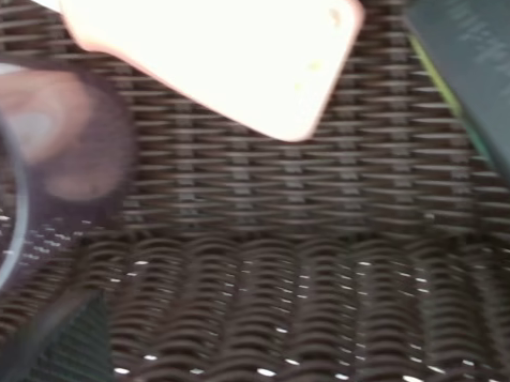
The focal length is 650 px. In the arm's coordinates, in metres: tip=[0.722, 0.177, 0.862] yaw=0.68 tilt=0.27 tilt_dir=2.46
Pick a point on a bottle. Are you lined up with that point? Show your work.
Bottle: pixel (250, 36)
Where the gripper would land: (326, 182)
Error right in the image: about -0.023 m
Error up in the image: about 0.054 m
Image right, in the arm's axes = (cos(yaw), sin(yaw)) = (cos(0.68), sin(0.68)) = (0.778, 0.629)
Image up, in the arm's axes = (-sin(yaw), cos(yaw)) = (-0.629, 0.778)
Move = error right * image right + error up * image up = -0.023 * (0.778, 0.629) + 0.054 * (-0.629, 0.778) = (-0.052, 0.028) m
Goal = tip + move = (0.722, 0.177) + (-0.052, 0.028) = (0.670, 0.205) m
Distance to move = sqrt((-0.052)^2 + 0.028^2) = 0.059 m
Lined up (within 0.02 m)? 0.059 >= 0.02, so no
